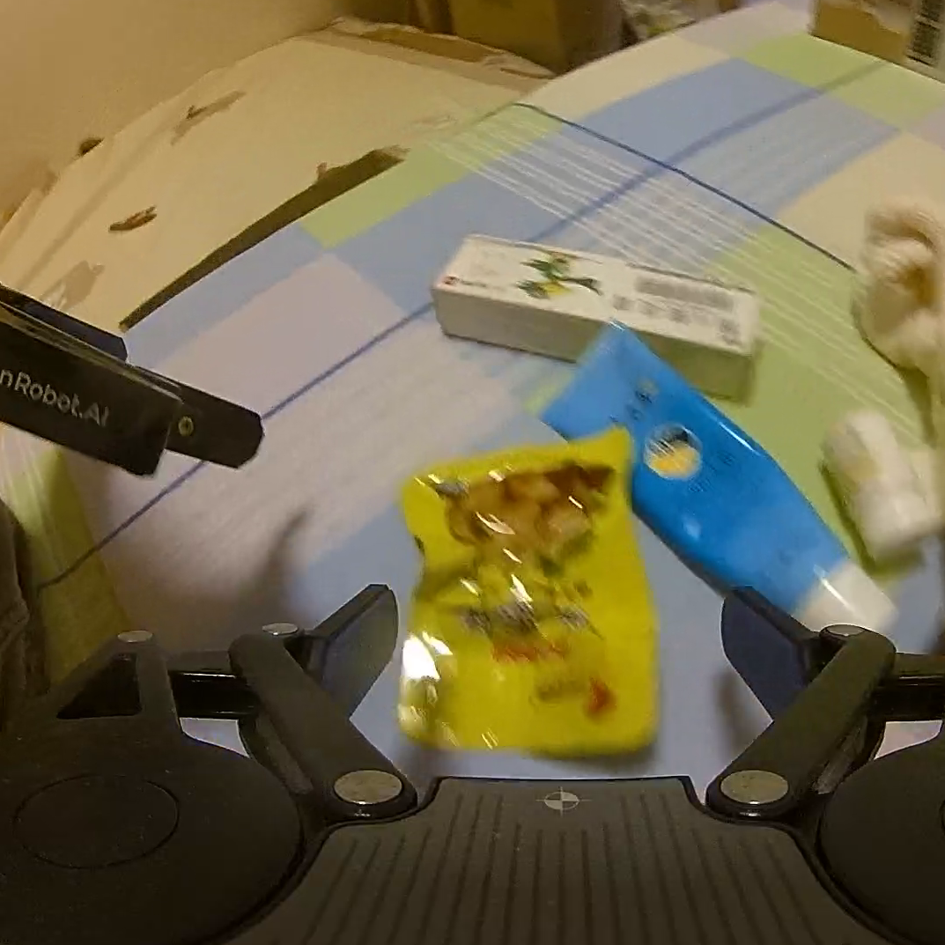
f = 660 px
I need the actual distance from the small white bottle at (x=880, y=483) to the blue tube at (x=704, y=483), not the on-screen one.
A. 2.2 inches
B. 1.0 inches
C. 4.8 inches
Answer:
A
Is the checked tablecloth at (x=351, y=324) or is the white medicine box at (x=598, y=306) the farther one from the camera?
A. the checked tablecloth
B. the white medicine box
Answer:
A
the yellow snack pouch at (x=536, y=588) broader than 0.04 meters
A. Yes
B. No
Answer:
A
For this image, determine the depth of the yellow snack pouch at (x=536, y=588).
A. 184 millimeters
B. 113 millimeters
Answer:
A
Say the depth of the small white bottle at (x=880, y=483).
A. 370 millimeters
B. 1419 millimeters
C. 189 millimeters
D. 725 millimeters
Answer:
C
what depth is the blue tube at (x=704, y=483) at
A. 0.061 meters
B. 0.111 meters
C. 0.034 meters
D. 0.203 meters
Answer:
D
